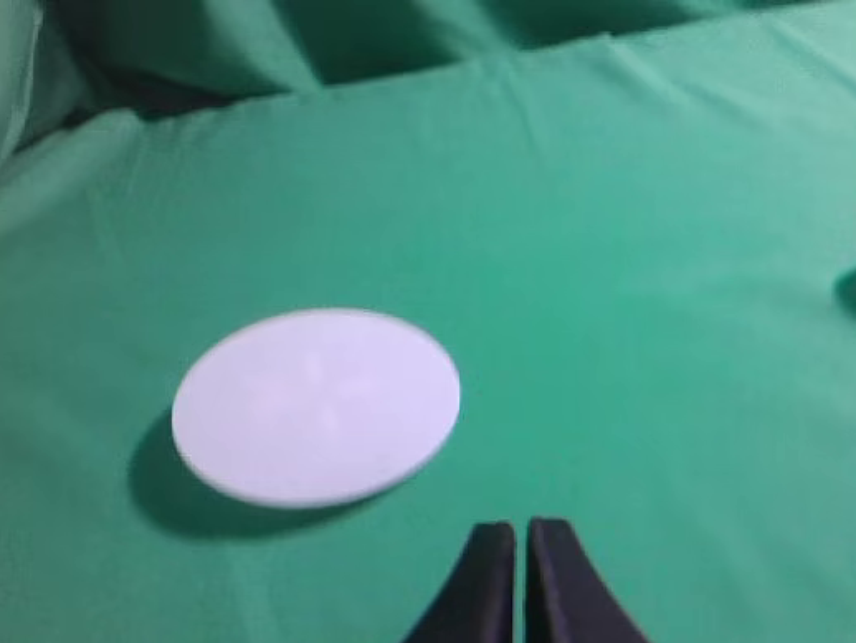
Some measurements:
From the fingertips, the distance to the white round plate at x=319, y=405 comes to 9.3 in.
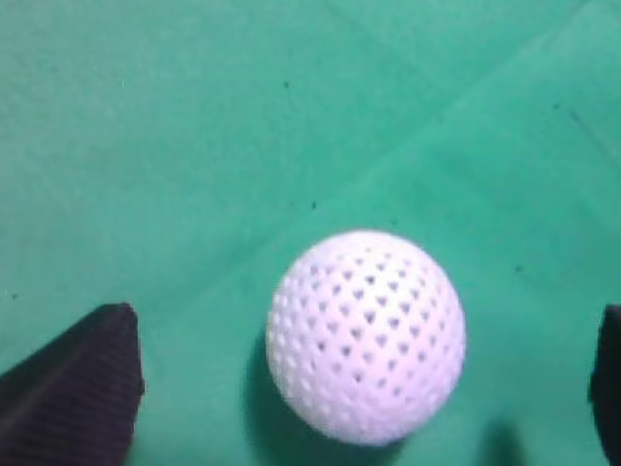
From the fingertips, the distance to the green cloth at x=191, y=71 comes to 3.2 in.
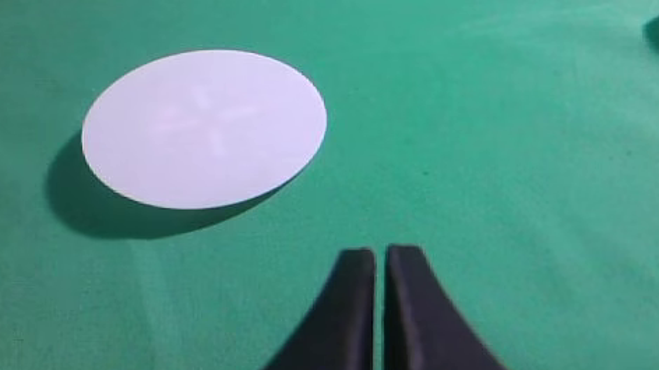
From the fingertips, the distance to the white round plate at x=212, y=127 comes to 9.4 in.
